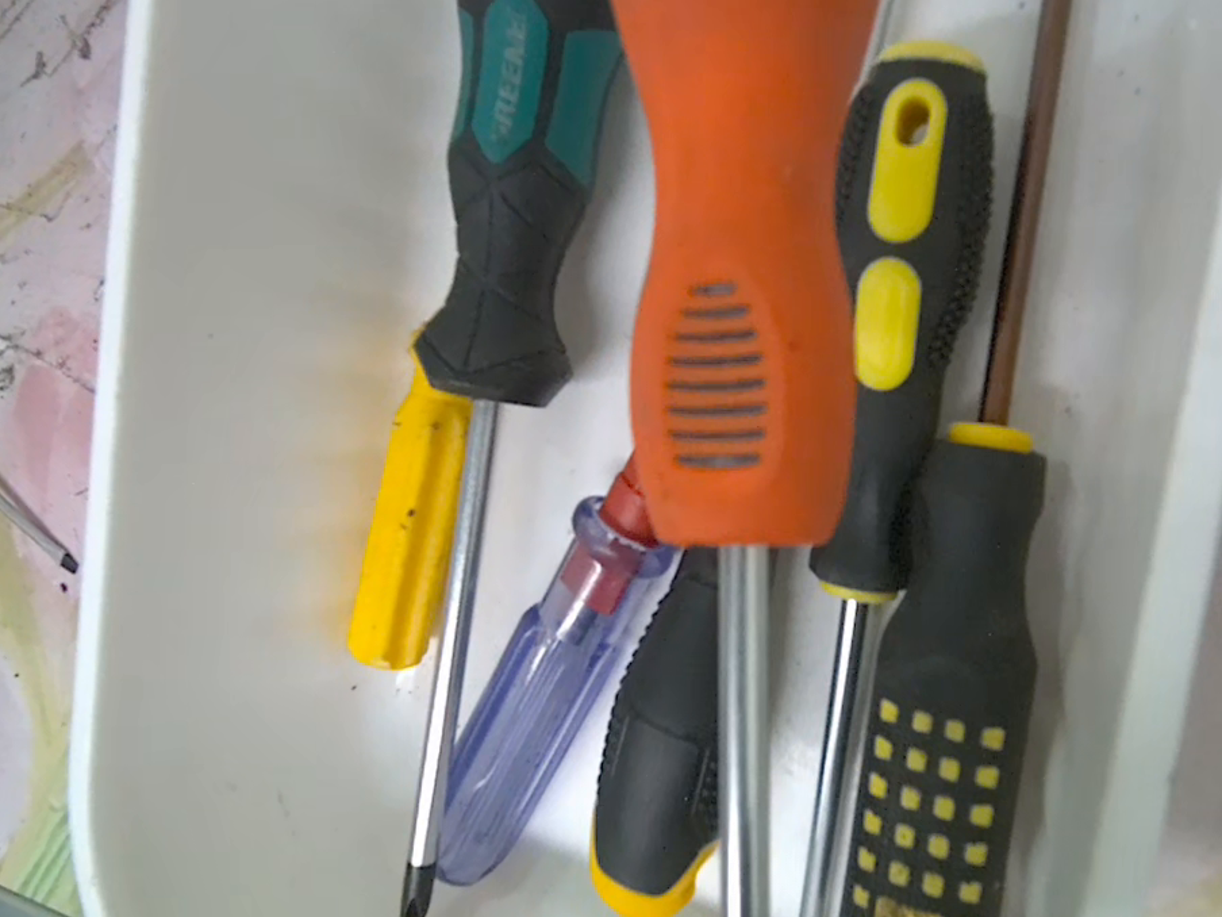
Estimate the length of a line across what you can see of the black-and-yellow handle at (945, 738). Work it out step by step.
Actual size ≈ 2.5 cm
Edge pixels: (866, 727), (1025, 750)
Apparent size = sqrt((1025 - 866)^2 + (750 - 727)^2) = 161 px
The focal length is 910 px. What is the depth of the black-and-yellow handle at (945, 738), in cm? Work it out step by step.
Depth = focal length * actual size / apparent size = 910 * 2.5 / 161 = 14.1 cm
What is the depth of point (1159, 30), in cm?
15.0
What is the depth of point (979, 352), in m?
0.156
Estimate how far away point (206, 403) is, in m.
0.162
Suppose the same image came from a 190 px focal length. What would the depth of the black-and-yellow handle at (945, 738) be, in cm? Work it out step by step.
Depth = focal length * actual size / apparent size = 190 * 2.5 / 161 = 3.0 cm
